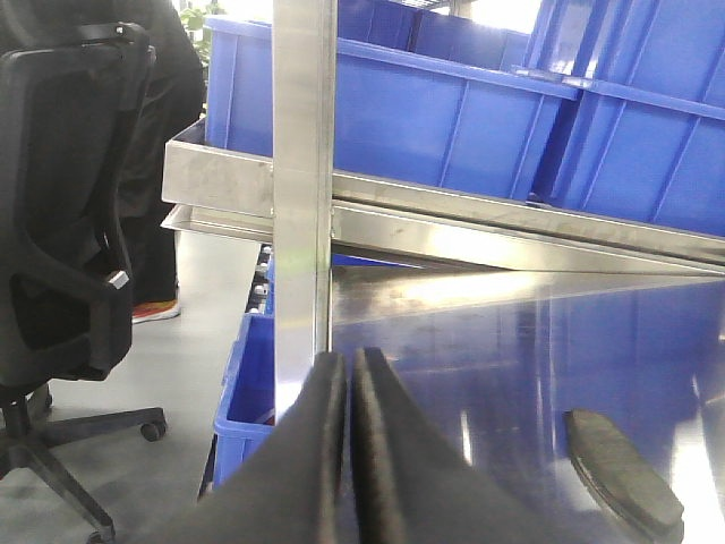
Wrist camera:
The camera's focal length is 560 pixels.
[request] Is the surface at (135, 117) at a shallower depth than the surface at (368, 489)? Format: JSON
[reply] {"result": false}
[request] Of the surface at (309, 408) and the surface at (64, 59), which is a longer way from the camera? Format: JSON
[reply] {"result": "surface at (64, 59)"}
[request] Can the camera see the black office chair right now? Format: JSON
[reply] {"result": true}
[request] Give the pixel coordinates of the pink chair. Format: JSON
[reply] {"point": null}
